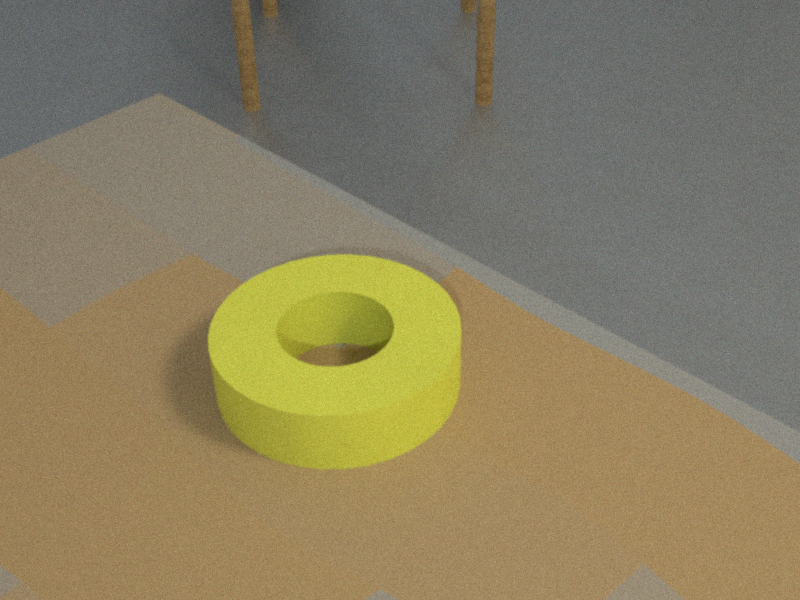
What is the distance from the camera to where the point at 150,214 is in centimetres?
37.0

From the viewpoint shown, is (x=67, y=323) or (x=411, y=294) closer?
(x=411, y=294)

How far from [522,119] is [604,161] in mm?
174

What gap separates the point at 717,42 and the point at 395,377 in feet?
5.906

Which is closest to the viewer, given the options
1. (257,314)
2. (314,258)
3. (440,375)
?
(440,375)

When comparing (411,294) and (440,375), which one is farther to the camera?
(411,294)

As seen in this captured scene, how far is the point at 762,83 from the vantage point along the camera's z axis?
1780 millimetres

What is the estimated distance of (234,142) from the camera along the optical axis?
1.340 ft

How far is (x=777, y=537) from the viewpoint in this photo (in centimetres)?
25.3

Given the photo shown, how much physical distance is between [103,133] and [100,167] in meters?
0.026

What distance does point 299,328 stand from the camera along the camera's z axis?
303 millimetres

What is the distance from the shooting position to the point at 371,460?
0.273 meters

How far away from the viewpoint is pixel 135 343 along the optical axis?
314 mm

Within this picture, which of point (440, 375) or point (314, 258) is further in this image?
point (314, 258)

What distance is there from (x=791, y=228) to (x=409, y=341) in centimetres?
127.7

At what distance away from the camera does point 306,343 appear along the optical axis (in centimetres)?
30.8

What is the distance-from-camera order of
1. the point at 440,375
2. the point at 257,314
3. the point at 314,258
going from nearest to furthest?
the point at 440,375, the point at 257,314, the point at 314,258

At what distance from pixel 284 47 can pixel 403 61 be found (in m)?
0.226

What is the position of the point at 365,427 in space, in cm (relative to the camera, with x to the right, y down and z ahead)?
(-0.9, 3.2, 26.5)

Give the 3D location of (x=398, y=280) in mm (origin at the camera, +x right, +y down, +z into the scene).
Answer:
(0, -6, 305)

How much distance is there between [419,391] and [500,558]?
4.6 cm

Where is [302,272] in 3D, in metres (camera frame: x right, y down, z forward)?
(-0.028, -0.008, 0.309)

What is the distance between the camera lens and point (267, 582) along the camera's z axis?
24.6 cm
